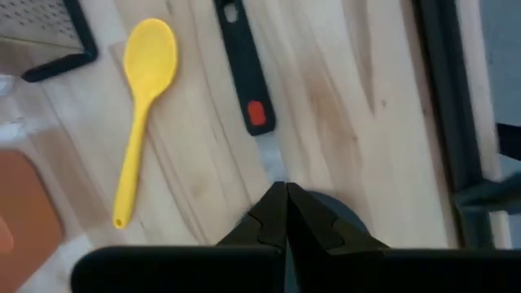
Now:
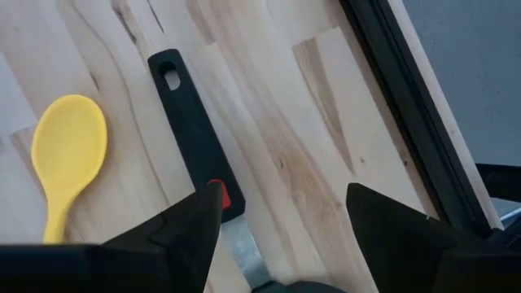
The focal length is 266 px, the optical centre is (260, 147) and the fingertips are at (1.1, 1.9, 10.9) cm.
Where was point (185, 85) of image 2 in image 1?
[239, 18]
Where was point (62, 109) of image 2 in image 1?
[145, 29]
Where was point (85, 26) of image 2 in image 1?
out of view
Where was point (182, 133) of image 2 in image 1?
[234, 59]
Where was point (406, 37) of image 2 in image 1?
out of view
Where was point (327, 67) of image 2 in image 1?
[370, 10]
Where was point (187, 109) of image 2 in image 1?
[240, 39]
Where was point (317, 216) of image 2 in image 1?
[335, 144]
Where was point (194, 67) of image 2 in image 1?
[251, 4]
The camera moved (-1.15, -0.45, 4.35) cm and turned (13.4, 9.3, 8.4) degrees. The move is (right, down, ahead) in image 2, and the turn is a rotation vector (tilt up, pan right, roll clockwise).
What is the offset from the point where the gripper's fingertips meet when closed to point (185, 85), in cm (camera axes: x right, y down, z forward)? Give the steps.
Match in image 1: (239, 18)
Lens distortion: small
Without the rotation = (239, 18) rotated by (-13.4, -9.3, -8.4) degrees = (184, 93)
Disparity in y = 93 - 85 = 8 px, too small to triangulate
Estimated depth ≈ 17.3 cm
Right of the camera = (x - centre x) · depth / focal length = (185 - 260) · 17.3 / 266 = -4.9 cm
Down from the camera = (y - centre y) · depth / focal length = (85 - 147) · 17.3 / 266 = -4.0 cm
Offset = (right, down, depth) - fingertips = (-4.9, -4.0, 17.3) - (1.1, 1.9, 10.9) = (-6.0, -5.9, 6.4) cm
If I closed now, would that point be between the fingertips? no
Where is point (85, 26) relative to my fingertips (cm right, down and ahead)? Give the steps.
Match in image 1: out of view, so can't triangulate
Estimated depth ≈ 18.0 cm
Right of the camera ≈ -12.0 cm
Down from the camera ≈ -8.3 cm
Offset = (right, down, depth) - fingertips = (-12.0, -8.3, 18.0) - (1.1, 1.9, 10.9) = (-13.1, -10.2, 7.1) cm
If I closed now, would that point be between the fingertips? no
